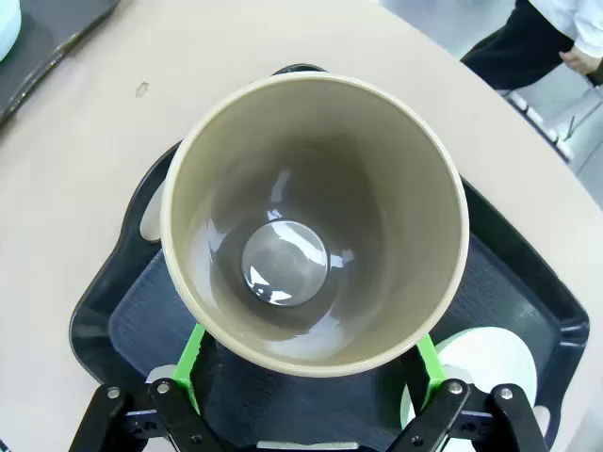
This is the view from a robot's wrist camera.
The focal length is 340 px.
Checking the black plastic tray @ x=91, y=330 against the spot at x=578, y=123, the farther from the camera turns out to be the spot at x=578, y=123.
The spot at x=564, y=422 lies at roughly twenty-six centimetres from the camera.
From the viewpoint of this photo, the dark bluish textured mat @ x=142, y=301 is twenty-three centimetres away.
Relative to the camera, the spot at x=597, y=306 sits at a depth of twenty-nine centimetres.
Looking at the spot at x=239, y=416 and the spot at x=271, y=132, what sits nearer the lens is the spot at x=271, y=132.
